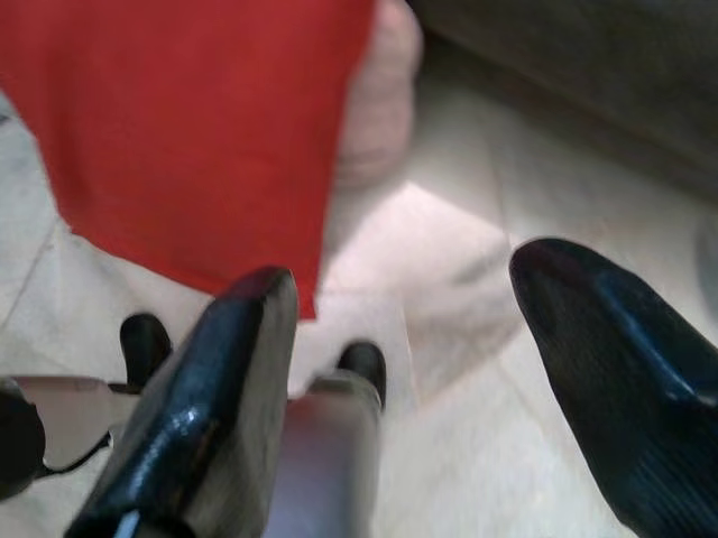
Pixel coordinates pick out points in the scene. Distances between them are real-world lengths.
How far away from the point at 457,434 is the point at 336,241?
12.69 inches

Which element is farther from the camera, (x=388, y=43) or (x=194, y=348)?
(x=388, y=43)

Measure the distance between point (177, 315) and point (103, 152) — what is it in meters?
0.305

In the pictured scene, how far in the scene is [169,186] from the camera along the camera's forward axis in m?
0.457

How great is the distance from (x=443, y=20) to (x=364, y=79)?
87 millimetres

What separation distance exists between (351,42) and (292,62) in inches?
2.33

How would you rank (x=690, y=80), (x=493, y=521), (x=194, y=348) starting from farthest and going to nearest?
(x=493, y=521) → (x=690, y=80) → (x=194, y=348)

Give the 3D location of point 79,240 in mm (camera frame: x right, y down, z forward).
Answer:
(-422, -32, 696)

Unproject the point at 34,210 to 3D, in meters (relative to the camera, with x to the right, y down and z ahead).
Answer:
(-0.494, -0.078, 0.703)

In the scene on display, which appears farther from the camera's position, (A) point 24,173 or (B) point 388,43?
(A) point 24,173

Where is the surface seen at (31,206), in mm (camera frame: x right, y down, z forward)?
(-498, -84, 704)

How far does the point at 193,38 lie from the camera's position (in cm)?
31.9

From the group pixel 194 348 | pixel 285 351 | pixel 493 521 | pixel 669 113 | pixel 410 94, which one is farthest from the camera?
pixel 493 521

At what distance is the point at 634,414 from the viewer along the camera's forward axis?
63mm

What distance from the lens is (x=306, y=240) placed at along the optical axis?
557 mm

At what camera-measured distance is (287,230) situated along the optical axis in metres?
0.524

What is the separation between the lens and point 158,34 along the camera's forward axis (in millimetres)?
320

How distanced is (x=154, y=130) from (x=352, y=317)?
0.368 metres

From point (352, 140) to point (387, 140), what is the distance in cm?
4.4

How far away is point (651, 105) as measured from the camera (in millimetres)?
397

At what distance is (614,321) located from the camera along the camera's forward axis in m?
0.065

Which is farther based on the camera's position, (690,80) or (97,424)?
(97,424)

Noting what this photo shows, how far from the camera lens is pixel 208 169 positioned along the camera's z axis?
423 mm
